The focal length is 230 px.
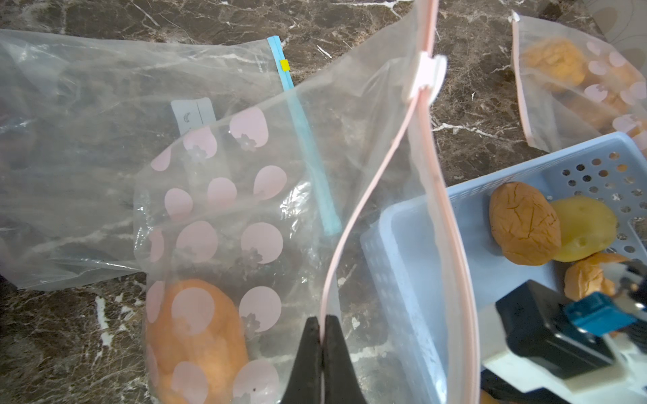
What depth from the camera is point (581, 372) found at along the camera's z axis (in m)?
0.11

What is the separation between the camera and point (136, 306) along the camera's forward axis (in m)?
0.20

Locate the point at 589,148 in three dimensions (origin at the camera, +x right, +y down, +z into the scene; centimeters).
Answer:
(31.0, -5.6, 26.0)

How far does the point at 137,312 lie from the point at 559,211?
458mm

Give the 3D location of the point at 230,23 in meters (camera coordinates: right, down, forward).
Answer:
(-0.119, -0.219, 0.298)

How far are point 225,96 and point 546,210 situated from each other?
0.38m

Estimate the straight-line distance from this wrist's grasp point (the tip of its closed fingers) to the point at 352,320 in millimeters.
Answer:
148

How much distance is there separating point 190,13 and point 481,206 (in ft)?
1.44

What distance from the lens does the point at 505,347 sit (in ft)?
0.39

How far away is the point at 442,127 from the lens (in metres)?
0.32

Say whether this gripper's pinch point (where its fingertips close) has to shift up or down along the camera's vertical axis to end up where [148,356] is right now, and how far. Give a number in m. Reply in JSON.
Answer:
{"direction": "down", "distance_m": 0.063}

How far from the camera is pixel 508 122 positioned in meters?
0.35

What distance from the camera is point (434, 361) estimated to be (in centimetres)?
15.1

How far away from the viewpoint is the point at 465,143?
1.052 ft

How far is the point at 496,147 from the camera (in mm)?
331

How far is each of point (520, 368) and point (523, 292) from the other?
37 mm

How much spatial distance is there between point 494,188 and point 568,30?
0.29 metres

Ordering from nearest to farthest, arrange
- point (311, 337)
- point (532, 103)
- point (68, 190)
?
point (311, 337) < point (68, 190) < point (532, 103)

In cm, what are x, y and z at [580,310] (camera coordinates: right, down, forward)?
(14.0, 5.5, 12.2)

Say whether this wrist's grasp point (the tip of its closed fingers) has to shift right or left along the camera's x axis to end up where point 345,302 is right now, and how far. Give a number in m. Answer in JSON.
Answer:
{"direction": "right", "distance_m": 0.025}

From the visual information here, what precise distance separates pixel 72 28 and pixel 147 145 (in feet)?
0.54

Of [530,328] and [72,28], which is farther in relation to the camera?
[72,28]

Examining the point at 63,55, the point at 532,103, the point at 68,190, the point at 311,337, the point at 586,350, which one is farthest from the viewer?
the point at 532,103

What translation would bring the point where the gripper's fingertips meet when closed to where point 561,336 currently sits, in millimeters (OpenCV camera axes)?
(118, 12, 16)

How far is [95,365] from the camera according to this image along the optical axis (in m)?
0.18

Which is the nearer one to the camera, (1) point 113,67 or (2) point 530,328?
(2) point 530,328

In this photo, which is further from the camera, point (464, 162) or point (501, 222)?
point (464, 162)
